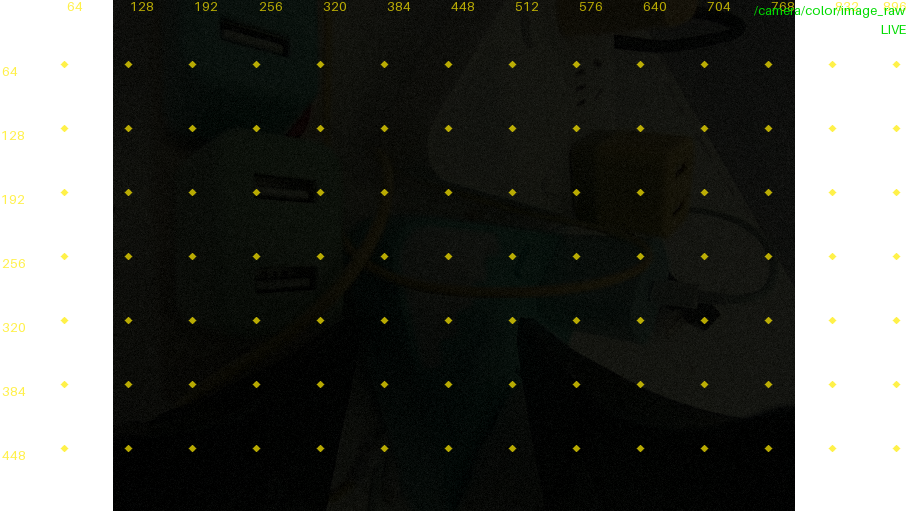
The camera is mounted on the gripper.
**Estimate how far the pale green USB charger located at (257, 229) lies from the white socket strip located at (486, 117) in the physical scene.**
9.8 cm

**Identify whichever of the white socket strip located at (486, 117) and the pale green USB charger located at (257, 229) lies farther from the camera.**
the white socket strip

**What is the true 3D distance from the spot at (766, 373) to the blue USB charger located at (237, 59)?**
57.7 cm

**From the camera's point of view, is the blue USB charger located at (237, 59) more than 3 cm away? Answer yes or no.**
yes

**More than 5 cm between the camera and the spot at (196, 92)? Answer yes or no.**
yes

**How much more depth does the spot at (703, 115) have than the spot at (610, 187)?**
20.4 cm

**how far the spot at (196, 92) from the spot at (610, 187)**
15.4 cm

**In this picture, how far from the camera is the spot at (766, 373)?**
46.8 cm

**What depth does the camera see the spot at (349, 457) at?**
16.7 cm

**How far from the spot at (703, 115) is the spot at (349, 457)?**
40.8 cm

